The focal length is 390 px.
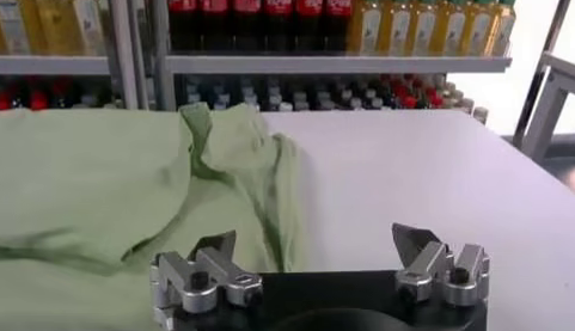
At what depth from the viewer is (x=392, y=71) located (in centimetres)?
97.9

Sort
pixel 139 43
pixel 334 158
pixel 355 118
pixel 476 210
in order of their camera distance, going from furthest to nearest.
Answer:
1. pixel 139 43
2. pixel 355 118
3. pixel 334 158
4. pixel 476 210

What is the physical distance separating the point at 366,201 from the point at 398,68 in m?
0.732

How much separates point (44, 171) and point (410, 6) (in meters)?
0.863

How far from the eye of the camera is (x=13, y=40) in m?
0.830

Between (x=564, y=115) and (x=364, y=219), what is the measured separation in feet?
7.336

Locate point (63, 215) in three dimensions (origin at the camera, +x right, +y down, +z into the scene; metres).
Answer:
(-0.164, 0.037, 0.296)

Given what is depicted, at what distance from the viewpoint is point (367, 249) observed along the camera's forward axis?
0.279 meters

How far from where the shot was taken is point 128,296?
0.237 metres

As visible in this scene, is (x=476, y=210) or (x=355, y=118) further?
(x=355, y=118)

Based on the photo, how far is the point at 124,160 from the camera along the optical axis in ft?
1.195

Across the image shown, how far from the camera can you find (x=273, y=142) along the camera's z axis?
1.323 ft

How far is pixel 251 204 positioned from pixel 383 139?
0.187m

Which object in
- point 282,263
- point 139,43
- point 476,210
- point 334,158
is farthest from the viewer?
point 139,43

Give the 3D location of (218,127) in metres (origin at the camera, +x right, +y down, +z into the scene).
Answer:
(-0.075, -0.042, 0.429)

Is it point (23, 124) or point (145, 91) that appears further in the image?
point (145, 91)

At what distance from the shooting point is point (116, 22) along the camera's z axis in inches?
28.33

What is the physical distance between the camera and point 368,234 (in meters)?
0.293

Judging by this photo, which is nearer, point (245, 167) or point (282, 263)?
point (282, 263)

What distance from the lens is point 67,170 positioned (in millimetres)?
346

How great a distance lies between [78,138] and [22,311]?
0.206 metres

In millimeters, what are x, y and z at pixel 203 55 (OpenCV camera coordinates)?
(-190, -251, 893)

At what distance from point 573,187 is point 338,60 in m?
1.564
